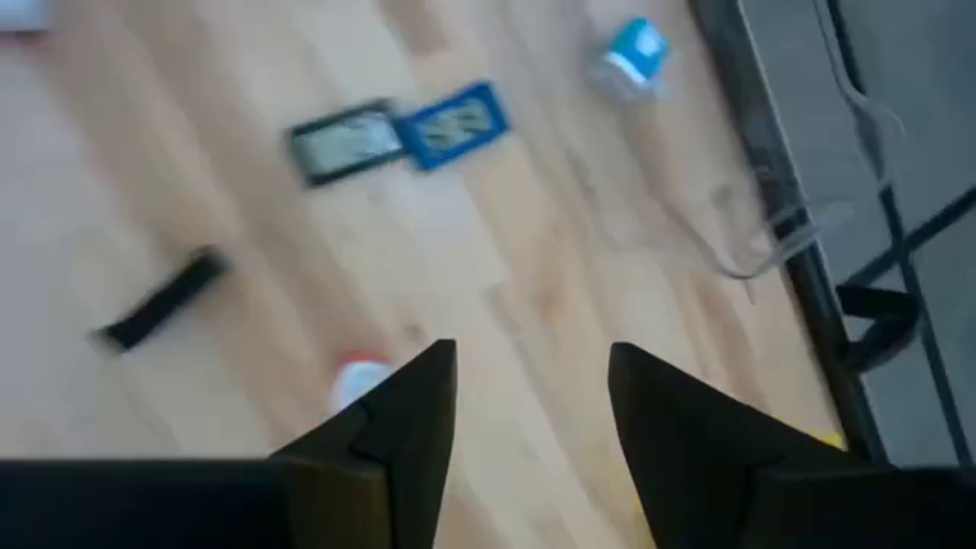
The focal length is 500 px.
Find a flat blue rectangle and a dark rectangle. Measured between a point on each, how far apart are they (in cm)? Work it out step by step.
Flat blue rectangle: pixel (455, 122), depth ≈ 30.3 cm
Dark rectangle: pixel (343, 141), depth ≈ 28.2 cm
Difference in the image plane ≈ 6.4 cm
Depth difference = 30.3 - 28.2 = 2.1 cm
Total distance = sqrt(difference in the image plane^2 + depth difference^2) = sqrt(6.4^2 + 2.1^2) = 6.7 cm
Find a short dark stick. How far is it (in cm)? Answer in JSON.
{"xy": [160, 299], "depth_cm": 23.8}
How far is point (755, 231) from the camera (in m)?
0.408
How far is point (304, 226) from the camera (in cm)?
28.9
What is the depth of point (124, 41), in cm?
25.3
